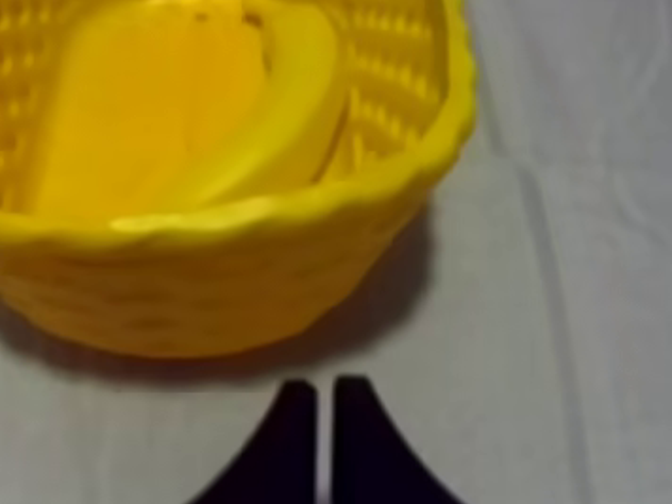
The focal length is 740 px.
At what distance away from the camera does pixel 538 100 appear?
334mm

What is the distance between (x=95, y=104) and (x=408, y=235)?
148 mm

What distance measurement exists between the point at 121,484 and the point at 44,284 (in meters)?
0.085

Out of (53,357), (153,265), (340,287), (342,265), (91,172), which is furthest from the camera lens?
(91,172)

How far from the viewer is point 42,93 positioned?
294mm

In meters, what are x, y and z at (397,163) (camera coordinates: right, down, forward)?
(0.014, -0.021, 0.172)

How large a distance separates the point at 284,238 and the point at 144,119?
16.3 cm

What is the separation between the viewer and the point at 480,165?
0.310 meters

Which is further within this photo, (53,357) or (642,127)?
(642,127)

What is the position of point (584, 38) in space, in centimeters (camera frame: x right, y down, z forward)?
(13.1, -11.4, 36.2)

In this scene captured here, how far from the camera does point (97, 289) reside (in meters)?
0.178

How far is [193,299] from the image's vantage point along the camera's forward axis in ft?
0.619

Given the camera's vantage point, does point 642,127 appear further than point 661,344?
Yes

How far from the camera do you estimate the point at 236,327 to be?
8.47 inches

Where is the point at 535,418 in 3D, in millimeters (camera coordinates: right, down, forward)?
(71, 60, 252)

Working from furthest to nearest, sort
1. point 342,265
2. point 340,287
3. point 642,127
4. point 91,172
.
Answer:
1. point 642,127
2. point 91,172
3. point 340,287
4. point 342,265

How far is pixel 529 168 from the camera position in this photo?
31.1 cm

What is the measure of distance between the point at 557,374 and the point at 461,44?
5.32 inches

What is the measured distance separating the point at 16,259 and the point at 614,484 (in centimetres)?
20.9

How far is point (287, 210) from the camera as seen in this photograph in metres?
0.162

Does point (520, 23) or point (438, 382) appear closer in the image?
point (438, 382)

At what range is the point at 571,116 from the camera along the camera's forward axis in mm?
331

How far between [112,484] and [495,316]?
0.152 meters
